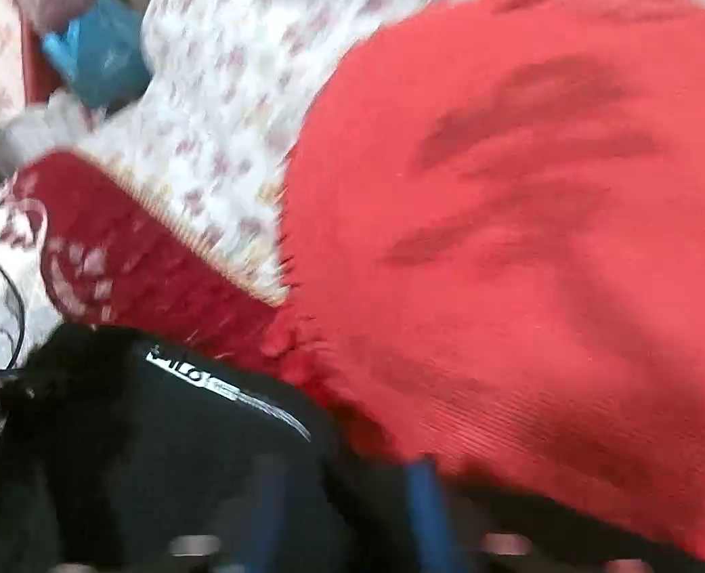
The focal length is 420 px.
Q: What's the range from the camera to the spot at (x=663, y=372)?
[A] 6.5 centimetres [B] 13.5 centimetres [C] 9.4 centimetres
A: [C]
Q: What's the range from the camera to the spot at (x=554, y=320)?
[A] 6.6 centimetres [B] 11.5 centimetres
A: [B]
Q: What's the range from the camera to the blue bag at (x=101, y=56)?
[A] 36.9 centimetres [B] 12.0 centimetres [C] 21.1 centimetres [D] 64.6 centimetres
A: [D]
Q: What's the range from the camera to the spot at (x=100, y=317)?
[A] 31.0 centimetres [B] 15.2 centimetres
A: [A]
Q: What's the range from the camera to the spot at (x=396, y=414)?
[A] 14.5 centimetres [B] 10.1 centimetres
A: [A]
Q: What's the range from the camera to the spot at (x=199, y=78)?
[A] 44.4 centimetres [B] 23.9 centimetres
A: [A]
